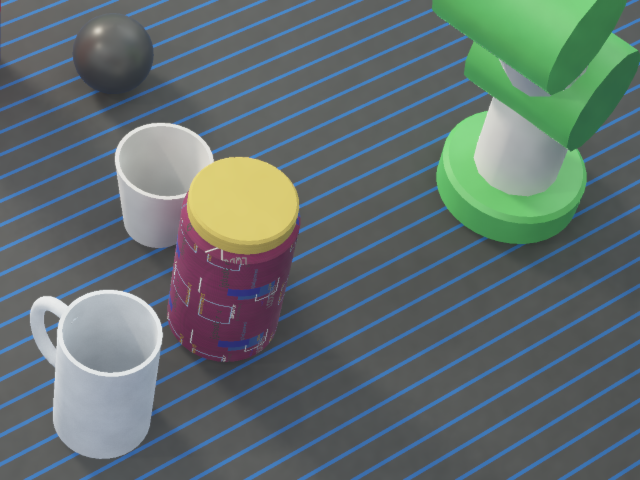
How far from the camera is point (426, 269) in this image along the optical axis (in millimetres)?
1429

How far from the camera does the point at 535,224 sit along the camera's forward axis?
143.5cm

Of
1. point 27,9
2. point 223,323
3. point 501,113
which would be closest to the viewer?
point 223,323

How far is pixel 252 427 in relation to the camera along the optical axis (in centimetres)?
131.6

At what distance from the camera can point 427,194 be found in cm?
147.6

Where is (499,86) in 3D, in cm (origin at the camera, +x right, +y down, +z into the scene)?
(13.7, -11.7, 135.6)

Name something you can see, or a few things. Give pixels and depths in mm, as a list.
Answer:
- mug [107,345]: 1287 mm
- cup [160,173]: 1412 mm

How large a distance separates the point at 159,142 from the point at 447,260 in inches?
9.87

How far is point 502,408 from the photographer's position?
1.36 m

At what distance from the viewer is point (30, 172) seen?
1.43 meters

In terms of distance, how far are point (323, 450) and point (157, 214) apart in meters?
0.22

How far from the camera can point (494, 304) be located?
141.8 cm

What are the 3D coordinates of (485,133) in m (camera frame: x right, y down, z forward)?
(0.133, -0.085, 1.429)

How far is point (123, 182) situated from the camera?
4.406ft

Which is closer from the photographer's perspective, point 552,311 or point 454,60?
point 552,311

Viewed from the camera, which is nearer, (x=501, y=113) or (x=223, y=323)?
(x=223, y=323)

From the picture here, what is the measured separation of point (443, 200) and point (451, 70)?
0.15m

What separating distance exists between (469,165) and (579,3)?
0.30 meters
